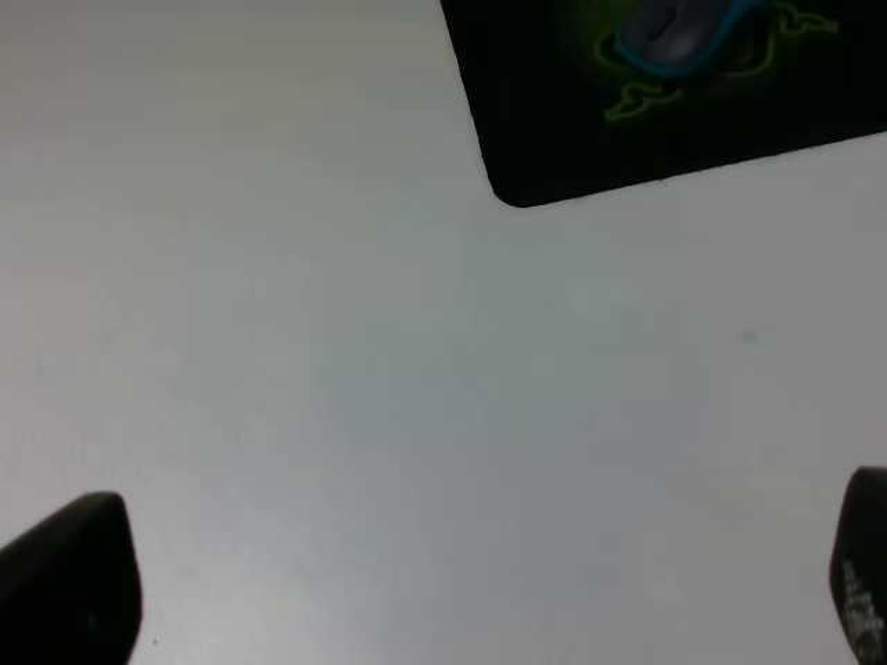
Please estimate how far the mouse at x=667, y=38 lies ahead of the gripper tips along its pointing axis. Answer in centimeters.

Roughly 40.2 centimeters ahead of the tips.

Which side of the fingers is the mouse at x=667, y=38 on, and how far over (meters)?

Estimate: 0.120 meters right.

